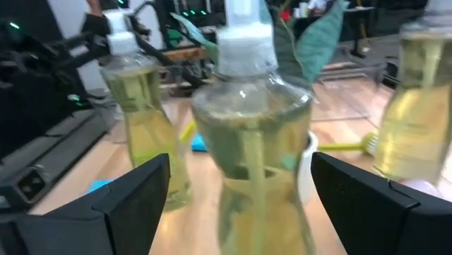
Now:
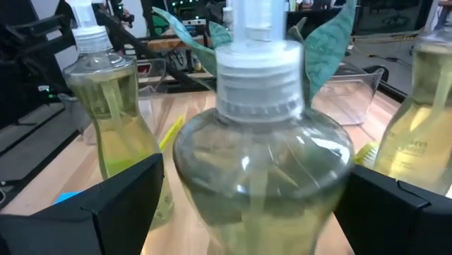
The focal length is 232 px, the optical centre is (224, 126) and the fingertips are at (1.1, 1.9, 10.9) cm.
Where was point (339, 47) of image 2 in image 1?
[330, 39]
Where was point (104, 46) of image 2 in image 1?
[132, 49]
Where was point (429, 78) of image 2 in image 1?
[416, 63]
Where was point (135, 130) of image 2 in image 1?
[159, 123]
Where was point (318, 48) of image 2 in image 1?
[313, 42]
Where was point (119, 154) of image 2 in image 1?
[145, 145]
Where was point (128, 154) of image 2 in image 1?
[153, 143]
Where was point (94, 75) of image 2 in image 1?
[125, 71]
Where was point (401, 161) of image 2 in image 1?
[398, 143]
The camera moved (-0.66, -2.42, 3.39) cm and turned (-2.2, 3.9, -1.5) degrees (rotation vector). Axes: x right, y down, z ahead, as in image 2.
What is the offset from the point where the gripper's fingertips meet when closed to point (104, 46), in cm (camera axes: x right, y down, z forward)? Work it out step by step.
Same point in image 1: (132, 49)
Lens distortion: small
With the camera's turn undone = (132, 49) rotated by (2.2, -3.9, 1.5) degrees = (114, 34)
Parallax in y = 34 - 46 = -12 px
Pixels from centre = 34 - 126 = -92 px
Depth = (focal length * move down - pixels from centre * move ahead) / parallax = (232 * (-2.42) - (-92) * 3.39) / (-12) = (-561.44 - (-311.88)) / (-12) = -249.56 / (-12) = 20.8 cm
Right of the camera = (x - centre x) * depth / focal length = (104 - 224) * 20.8 / 232 = -10.8 cm
Down from the camera = (y - centre y) * depth / focal length = (46 - 126) * 20.8 / 232 = -7.2 cm
From the fingertips = (right, down, depth) - fingertips = (-10.8, -7.2, 20.8) - (1.1, 1.9, 10.9) = (-11.9, -9.1, 9.9) cm
Between the fingers? no
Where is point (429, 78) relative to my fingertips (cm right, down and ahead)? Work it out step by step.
Same point in image 1: (416, 63)
Lens distortion: small
With the camera's turn undone = (416, 63) rotated by (2.2, -3.9, 1.5) degrees = (394, 62)
Parallax in x = 394 - 429 = -35 px
Pixels from centre = 394 - 224 = 170 px
Depth = (focal length * move right - pixels from centre * move ahead) / parallax = (232 * (-0.66) - 170 * 3.39) / (-35) = (-153.12 - 576.3) / (-35) = -729.42 / (-35) = 20.8 cm
Right of the camera: about 18.7 cm
Down from the camera: about -4.3 cm
From the fingertips = (right, down, depth) - fingertips = (18.7, -4.3, 20.8) - (1.1, 1.9, 10.9) = (17.6, -6.2, 9.9) cm
Between the fingers? no
